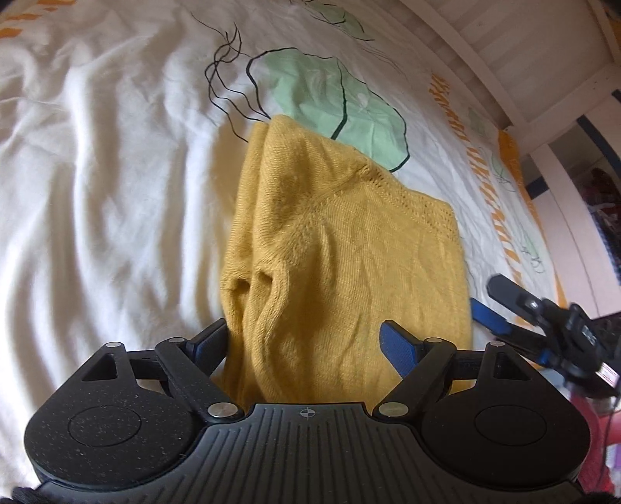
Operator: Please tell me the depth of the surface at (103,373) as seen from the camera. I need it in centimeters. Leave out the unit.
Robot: 7.3
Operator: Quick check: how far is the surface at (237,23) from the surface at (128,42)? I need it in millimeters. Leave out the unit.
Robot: 189
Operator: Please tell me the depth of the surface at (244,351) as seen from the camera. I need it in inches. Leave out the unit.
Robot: 4.8
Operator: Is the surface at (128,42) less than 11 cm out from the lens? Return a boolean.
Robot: False
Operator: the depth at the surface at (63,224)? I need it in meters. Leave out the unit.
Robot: 0.098
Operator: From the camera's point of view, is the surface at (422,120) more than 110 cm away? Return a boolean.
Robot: False
